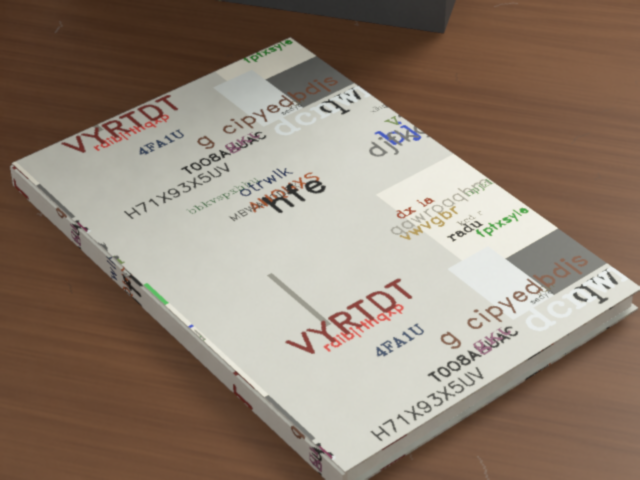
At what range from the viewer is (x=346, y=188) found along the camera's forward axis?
2.125 ft

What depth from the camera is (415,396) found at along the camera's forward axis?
22.25 inches

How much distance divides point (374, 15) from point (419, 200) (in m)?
0.14

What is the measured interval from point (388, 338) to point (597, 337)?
77 mm

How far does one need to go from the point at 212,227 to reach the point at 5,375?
0.10m

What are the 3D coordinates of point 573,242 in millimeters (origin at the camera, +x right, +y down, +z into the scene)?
(94, 1, 625)

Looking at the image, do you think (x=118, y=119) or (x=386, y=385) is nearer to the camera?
(x=386, y=385)

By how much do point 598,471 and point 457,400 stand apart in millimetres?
52

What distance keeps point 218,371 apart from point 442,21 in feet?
0.75

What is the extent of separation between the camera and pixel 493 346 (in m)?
0.58

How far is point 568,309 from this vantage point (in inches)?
23.52

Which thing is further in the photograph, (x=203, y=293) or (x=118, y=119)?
(x=118, y=119)

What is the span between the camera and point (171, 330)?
601 mm

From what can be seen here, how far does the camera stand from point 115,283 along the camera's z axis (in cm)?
62.3

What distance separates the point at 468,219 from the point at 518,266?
0.03 m

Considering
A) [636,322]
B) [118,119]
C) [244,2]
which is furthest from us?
[244,2]

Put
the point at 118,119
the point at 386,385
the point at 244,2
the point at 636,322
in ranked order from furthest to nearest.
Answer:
the point at 244,2, the point at 118,119, the point at 636,322, the point at 386,385

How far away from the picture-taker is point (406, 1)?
739mm

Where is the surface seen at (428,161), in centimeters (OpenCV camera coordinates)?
(4.2, -3.1, 66.1)

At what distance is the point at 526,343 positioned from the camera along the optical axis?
1.917ft

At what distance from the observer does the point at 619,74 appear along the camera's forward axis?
2.374 ft

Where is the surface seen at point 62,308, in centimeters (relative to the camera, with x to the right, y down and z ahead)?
(-9.3, 2.5, 61.2)
